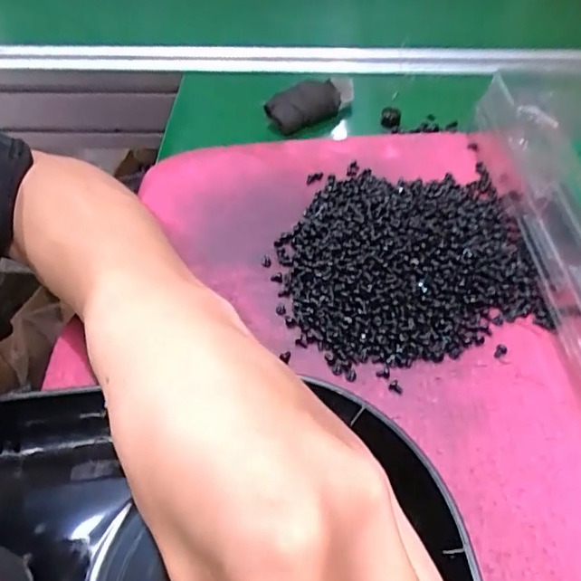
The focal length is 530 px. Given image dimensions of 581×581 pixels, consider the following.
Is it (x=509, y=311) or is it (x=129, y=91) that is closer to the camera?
(x=509, y=311)

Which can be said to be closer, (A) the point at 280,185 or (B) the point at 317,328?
(B) the point at 317,328

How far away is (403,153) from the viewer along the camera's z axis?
14.28 inches

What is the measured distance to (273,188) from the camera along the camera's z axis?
33.2 centimetres

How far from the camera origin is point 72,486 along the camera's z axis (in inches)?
8.35

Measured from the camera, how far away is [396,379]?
0.249 m

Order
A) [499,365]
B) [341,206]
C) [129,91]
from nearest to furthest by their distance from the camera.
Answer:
[499,365], [341,206], [129,91]

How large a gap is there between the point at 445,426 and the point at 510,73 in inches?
14.56

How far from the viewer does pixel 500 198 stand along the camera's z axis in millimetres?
325

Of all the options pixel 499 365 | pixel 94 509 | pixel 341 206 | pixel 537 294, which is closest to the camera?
pixel 94 509

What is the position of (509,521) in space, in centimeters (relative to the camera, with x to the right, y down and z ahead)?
(8.6, 9.1, 21.0)

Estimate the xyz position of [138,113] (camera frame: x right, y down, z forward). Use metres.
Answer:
(-0.140, -0.163, 0.493)

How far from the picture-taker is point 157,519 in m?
0.144

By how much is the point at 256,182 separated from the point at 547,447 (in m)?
0.216

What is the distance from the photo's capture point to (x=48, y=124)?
522mm

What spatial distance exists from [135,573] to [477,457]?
143mm

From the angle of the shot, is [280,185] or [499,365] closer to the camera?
[499,365]

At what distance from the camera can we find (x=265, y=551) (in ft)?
0.380

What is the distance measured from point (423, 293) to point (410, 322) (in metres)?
0.018

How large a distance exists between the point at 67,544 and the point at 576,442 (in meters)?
0.210

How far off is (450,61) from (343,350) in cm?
33.0

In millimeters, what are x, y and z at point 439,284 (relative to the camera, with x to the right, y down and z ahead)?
(76, -3, 271)

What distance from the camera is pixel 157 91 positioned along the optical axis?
473mm
